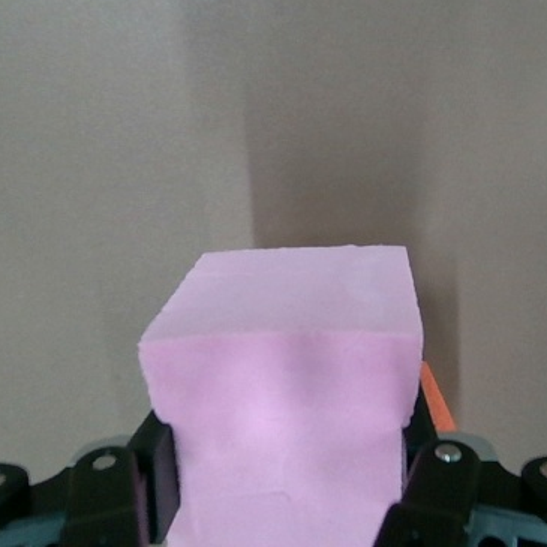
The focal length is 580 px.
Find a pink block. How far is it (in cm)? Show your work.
Pixel: (280, 355)
Endpoints: (150, 396), (414, 396)
Span in pixels = 414 - 150 = 264 px
Actual span: about 5.7 cm
Depth = focal length * actual span / span in pixels = 580 * 5.7 / 264 = 12.5 cm
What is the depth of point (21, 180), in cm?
22.1
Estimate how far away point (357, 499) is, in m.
0.127
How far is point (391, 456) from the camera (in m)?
0.125
